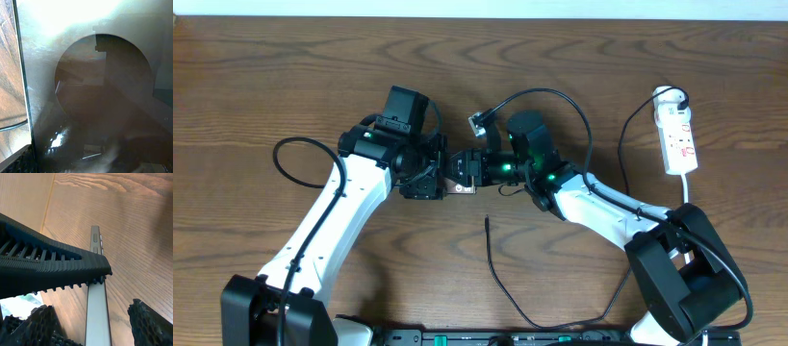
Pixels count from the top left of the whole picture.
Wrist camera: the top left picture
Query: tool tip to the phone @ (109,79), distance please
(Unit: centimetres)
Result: 4.4 centimetres.
